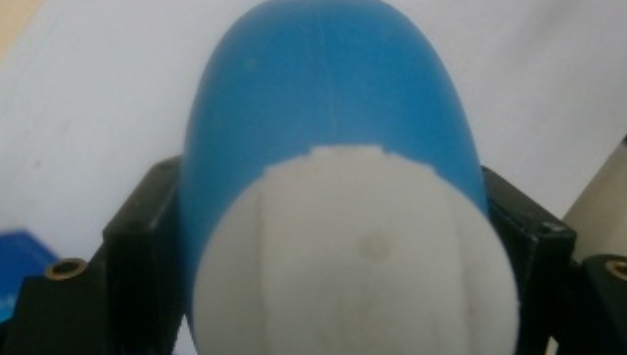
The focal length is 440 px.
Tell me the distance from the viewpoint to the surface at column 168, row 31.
Roughly 15.5 in.

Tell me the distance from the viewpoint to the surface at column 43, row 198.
Roughly 15.6 in.

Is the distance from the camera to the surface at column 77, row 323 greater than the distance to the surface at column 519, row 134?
No.

